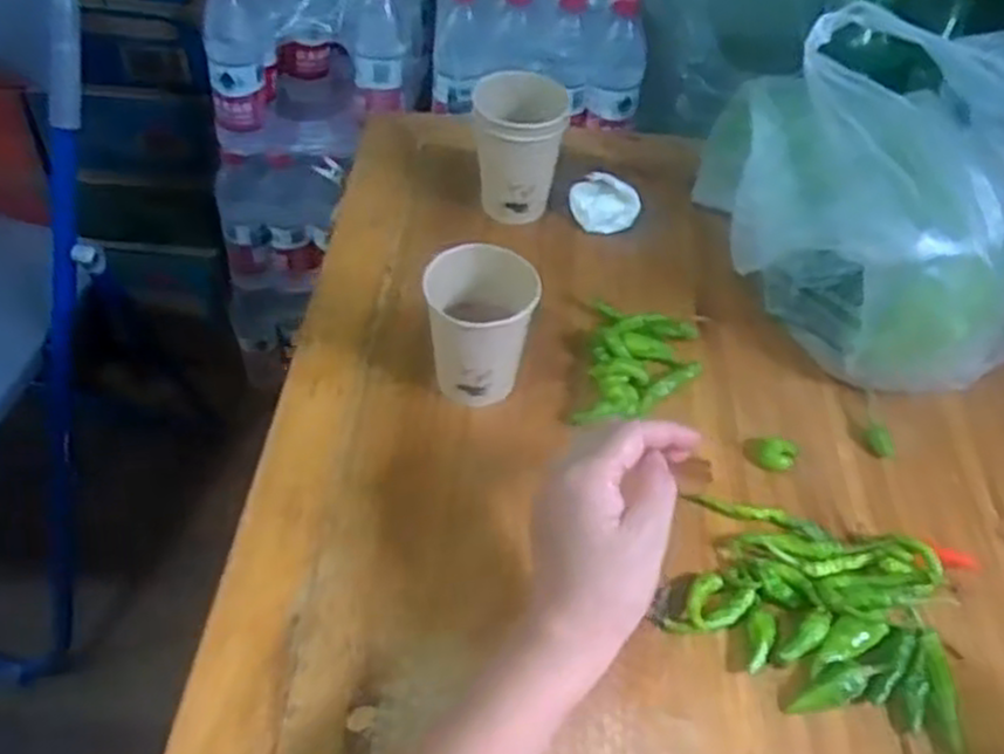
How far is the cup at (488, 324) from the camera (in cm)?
58.0
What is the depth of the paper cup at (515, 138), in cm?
70.5
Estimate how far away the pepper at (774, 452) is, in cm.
57.7
